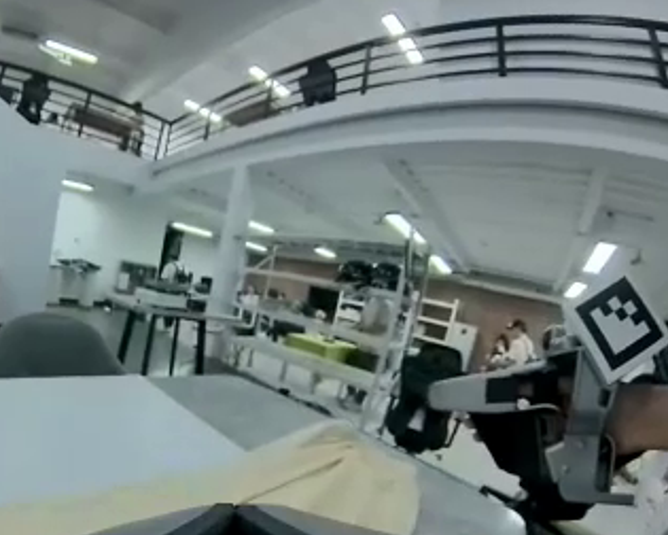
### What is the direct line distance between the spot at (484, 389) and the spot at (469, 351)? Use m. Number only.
6.96

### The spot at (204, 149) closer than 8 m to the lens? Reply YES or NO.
YES

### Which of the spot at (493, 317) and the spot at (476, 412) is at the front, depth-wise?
spot at (476, 412)

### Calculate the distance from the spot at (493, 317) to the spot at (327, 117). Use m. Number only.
5.20

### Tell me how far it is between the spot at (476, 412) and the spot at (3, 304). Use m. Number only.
3.93

